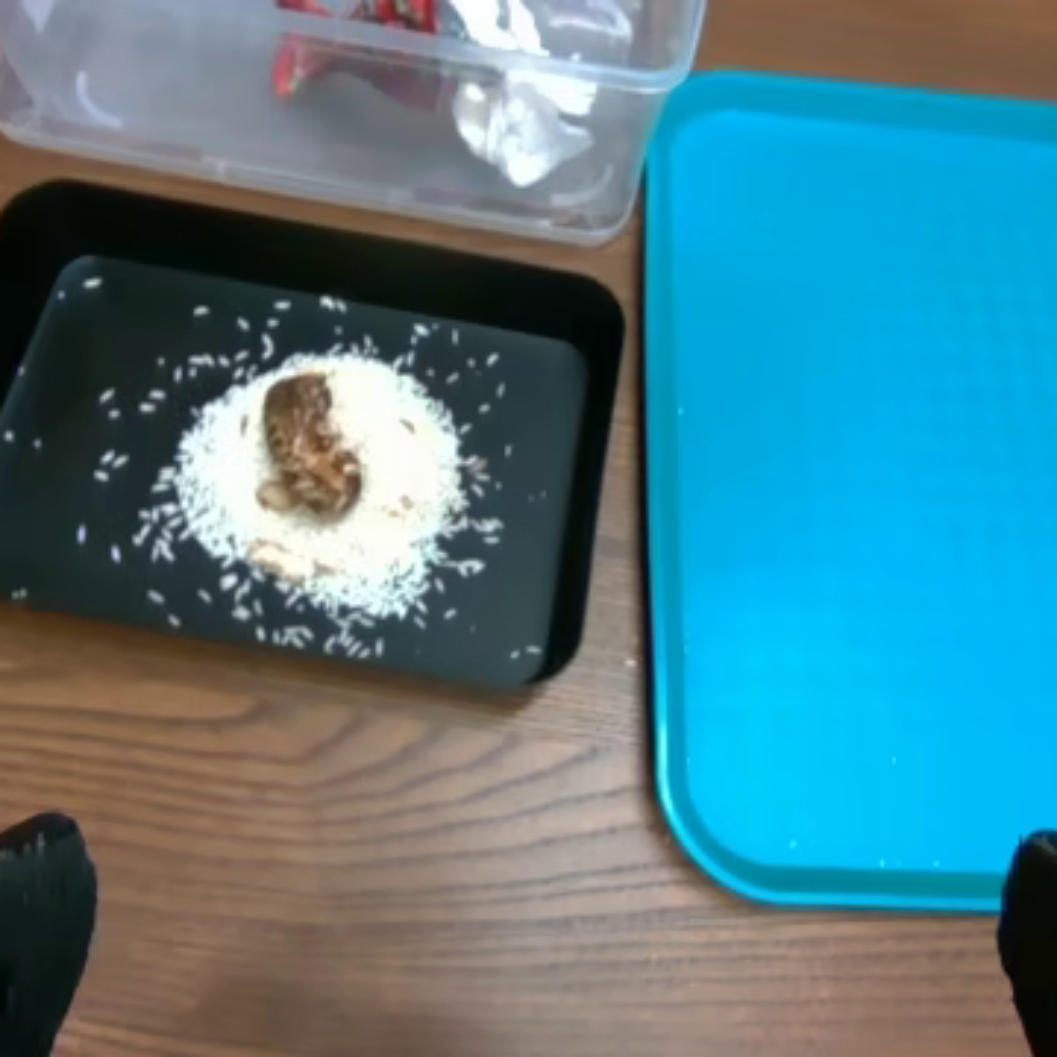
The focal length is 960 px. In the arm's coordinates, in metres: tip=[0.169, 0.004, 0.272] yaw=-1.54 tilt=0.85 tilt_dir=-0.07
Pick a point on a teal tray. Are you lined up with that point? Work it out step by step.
Teal tray: at (996, 644)
Going straight down, the gripper lands at: (459, 902)
Offset right in the image ≈ 0.226 m
Offset up in the image ≈ 0.108 m
Image right, in the arm's axes = (cos(yaw), sin(yaw)) = (cos(-1.54), sin(-1.54)) = (0.031, -1.000)
Image up, in the arm's axes = (-sin(yaw), cos(yaw)) = (1.000, 0.031)
Move = offset right × image right + offset up × image up = 0.226 × (0.031, -1.000) + 0.108 × (1.000, 0.031) = (0.115, -0.223) m
New position = tip + move = (0.169, 0.004) + (0.115, -0.223) = (0.284, -0.219) m
Length of the move = √(0.115² + (-0.223)²) = 0.251 m
Lined up (within 0.02 m)? 0.251 ≥ 0.02, so no
